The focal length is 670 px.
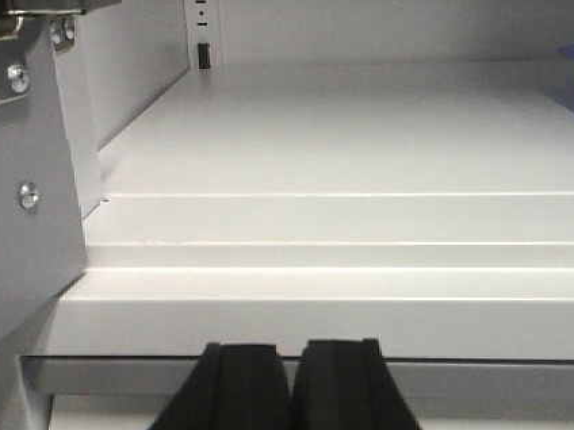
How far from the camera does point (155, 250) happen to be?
26.4 cm

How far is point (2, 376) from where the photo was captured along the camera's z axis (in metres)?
0.254

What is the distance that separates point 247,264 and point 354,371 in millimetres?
155

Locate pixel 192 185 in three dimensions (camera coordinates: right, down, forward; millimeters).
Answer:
(-47, -14, 333)

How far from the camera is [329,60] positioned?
0.651 metres

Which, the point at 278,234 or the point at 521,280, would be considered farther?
the point at 278,234

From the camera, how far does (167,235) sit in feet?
0.894

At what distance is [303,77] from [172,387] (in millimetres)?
388

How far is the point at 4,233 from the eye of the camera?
20.7 cm

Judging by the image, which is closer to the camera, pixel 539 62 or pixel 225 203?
pixel 225 203

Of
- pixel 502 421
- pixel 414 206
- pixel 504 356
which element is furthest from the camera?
pixel 414 206

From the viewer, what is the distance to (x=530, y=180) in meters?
0.321

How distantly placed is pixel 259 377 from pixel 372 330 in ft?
0.450

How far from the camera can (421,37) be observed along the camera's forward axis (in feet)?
2.097

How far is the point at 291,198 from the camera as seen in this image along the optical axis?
0.312m

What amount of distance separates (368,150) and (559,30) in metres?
0.357

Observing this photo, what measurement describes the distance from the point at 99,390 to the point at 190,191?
0.349ft

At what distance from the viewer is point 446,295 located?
0.235 meters

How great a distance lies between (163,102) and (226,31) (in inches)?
6.32

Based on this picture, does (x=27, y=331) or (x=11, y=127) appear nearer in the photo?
(x=11, y=127)

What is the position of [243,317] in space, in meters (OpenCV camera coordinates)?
(-0.016, 0.037, 0.241)

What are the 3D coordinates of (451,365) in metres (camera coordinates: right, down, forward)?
(0.059, 0.054, 0.241)

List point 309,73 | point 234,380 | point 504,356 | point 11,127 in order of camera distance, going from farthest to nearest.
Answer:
point 309,73, point 504,356, point 11,127, point 234,380
